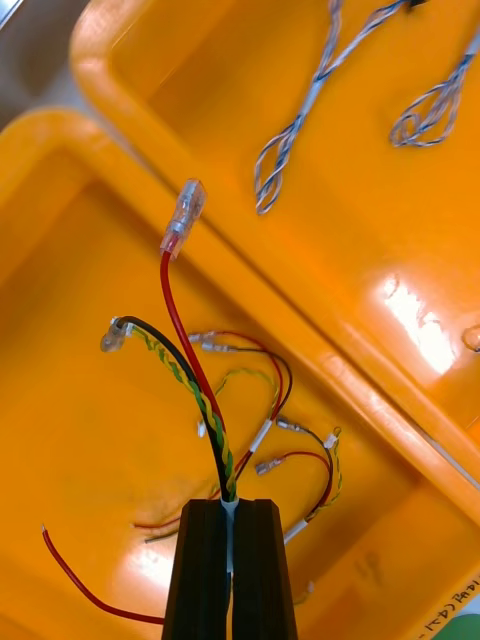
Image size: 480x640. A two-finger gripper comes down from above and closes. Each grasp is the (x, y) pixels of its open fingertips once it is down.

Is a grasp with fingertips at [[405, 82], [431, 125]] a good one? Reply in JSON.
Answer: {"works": true}

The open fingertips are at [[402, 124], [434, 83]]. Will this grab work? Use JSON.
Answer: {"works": false, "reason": "slips"}

